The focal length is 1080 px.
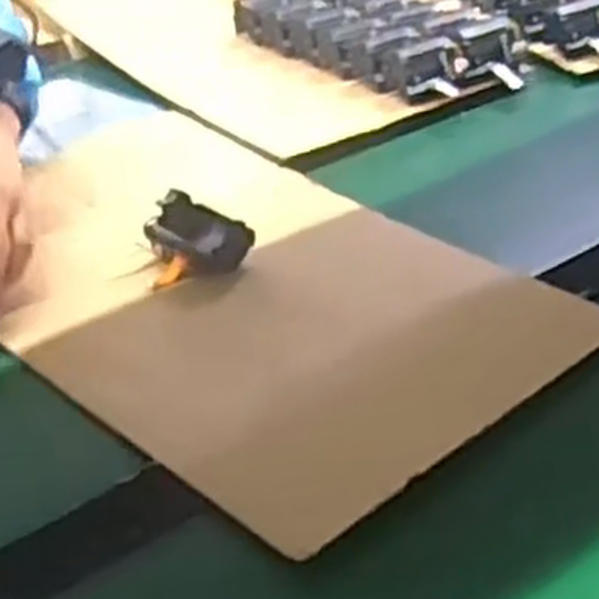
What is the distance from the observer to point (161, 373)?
71.3 cm

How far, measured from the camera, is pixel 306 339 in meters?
0.71

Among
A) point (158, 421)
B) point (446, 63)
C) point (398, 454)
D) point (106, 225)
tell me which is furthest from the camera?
point (446, 63)

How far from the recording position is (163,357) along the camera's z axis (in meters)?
0.73

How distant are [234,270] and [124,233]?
11.4cm

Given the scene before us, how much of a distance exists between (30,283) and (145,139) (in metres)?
0.23

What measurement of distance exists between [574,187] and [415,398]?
18.48 inches

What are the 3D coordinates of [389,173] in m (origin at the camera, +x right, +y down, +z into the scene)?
(0.091, -0.125, 1.100)

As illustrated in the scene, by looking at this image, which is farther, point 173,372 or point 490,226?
point 490,226

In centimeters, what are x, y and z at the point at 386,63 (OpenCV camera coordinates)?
(8.1, -21.8, 102.6)

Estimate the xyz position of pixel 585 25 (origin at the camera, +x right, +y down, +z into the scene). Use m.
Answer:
(0.285, -0.270, 1.088)

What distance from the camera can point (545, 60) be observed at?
1.09 meters

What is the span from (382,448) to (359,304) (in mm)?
133

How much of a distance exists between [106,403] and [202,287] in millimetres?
129

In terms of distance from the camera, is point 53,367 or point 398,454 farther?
point 53,367

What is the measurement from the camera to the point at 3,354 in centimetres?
75.7

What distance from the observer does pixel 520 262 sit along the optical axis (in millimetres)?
1082

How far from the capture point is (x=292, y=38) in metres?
1.14

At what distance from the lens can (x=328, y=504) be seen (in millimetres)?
588

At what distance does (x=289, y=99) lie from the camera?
1070 millimetres

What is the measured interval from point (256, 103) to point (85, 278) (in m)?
0.34

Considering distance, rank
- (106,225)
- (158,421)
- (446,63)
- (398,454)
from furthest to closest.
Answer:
(446,63) > (106,225) > (158,421) > (398,454)
